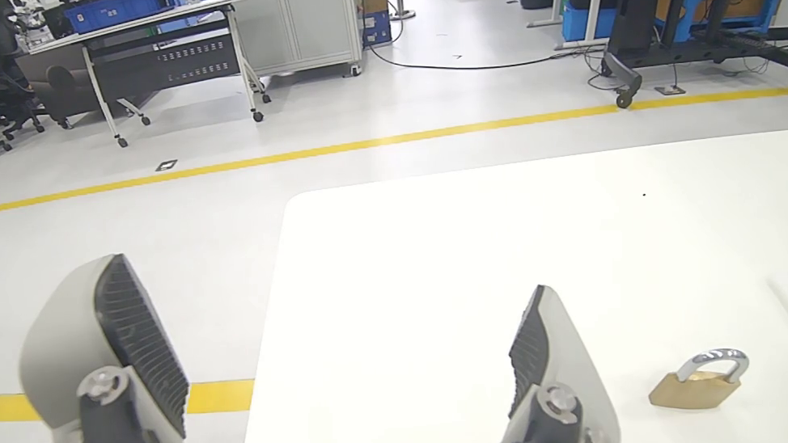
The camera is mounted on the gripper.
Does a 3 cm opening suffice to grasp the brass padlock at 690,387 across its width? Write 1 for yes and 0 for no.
0
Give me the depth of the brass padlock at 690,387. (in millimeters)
Estimated at 255 mm.
